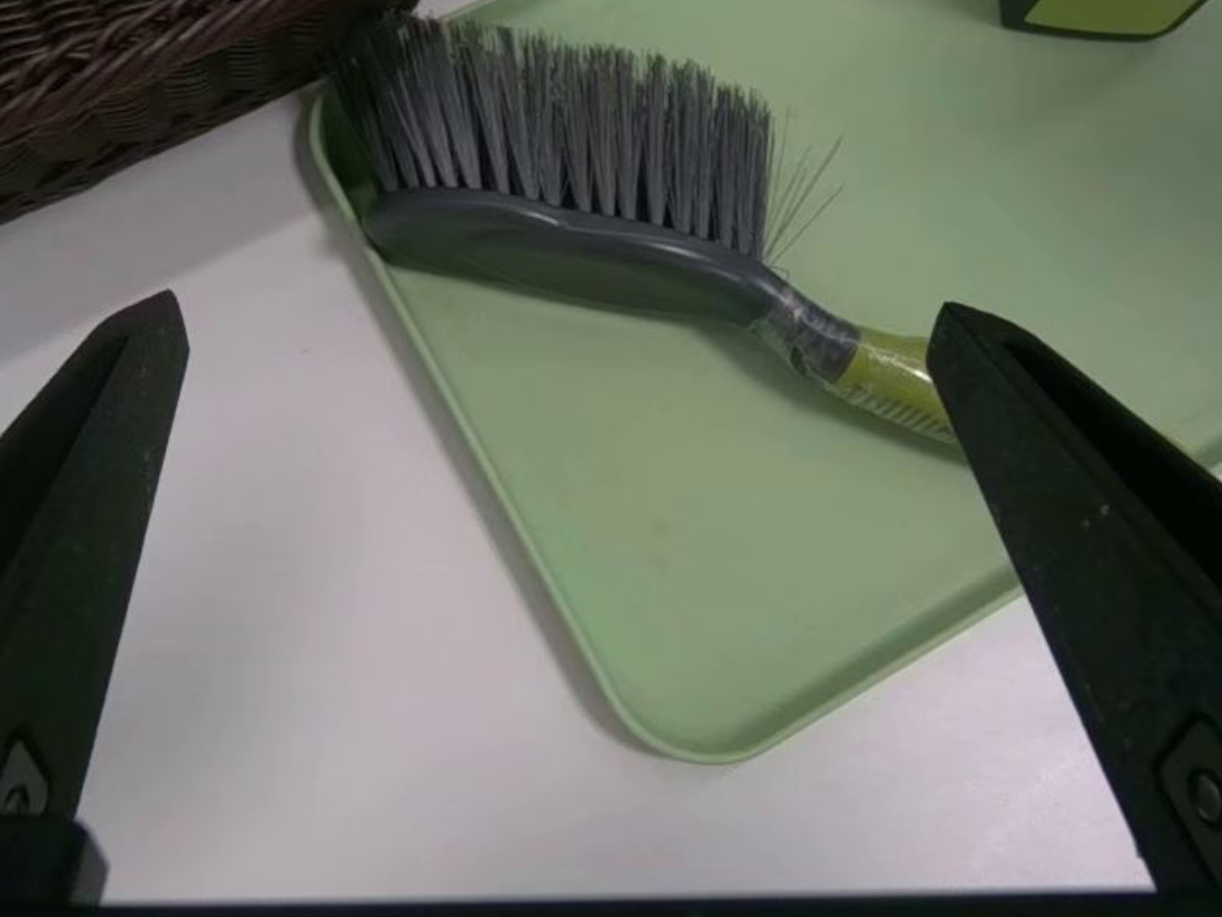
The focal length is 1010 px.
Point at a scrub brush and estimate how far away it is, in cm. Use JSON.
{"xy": [572, 162], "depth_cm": 31.2}
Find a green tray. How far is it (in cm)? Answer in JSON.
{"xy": [1196, 197], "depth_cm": 35.8}
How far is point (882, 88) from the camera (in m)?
0.372
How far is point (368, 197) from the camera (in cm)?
35.1
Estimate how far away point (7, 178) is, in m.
0.317
